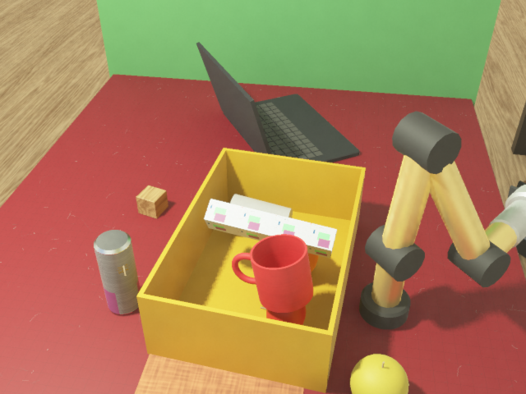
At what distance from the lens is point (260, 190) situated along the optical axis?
1.072 metres

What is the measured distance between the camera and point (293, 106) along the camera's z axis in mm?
1401

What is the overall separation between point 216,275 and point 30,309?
11.61 inches

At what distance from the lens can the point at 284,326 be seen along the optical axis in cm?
71.1

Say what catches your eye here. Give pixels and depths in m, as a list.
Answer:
- laptop [279,120]: 1.343 m
- can [117,271]: 0.822 m

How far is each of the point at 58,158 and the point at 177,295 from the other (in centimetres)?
52.0

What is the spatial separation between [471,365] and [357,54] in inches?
34.25

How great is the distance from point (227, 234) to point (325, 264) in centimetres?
18.9

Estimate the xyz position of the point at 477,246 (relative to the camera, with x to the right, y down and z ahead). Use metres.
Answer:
(0.289, 0.067, 0.765)

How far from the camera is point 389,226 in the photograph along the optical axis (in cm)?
77.3

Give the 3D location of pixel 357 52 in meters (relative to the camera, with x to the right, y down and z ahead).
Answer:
(0.239, -0.363, 1.432)

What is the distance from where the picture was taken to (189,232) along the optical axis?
90.5 cm

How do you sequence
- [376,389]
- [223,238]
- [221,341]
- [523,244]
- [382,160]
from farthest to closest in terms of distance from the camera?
[523,244] > [382,160] > [223,238] > [221,341] > [376,389]

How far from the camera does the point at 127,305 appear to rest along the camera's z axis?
868mm

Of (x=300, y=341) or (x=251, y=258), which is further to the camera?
(x=251, y=258)

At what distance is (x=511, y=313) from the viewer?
2.900ft

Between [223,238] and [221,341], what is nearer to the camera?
[221,341]

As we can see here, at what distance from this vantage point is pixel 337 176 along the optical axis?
101.0 centimetres
